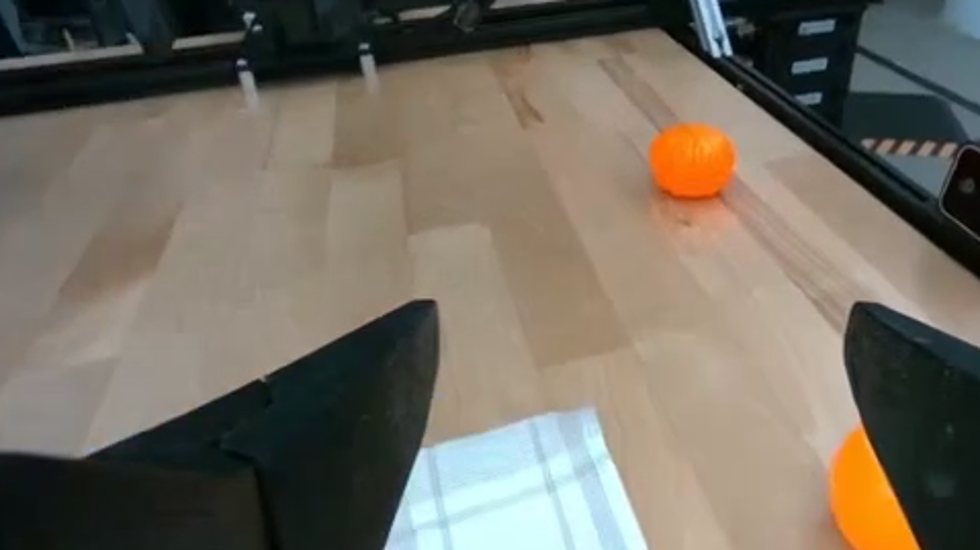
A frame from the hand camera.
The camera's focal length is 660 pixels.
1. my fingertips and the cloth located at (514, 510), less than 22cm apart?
Yes
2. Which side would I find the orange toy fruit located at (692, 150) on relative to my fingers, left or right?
Right
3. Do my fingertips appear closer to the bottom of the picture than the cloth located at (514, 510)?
No
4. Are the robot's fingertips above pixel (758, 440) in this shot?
Yes
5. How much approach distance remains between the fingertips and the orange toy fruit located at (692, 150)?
0.295m
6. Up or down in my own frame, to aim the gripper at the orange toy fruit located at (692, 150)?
Down
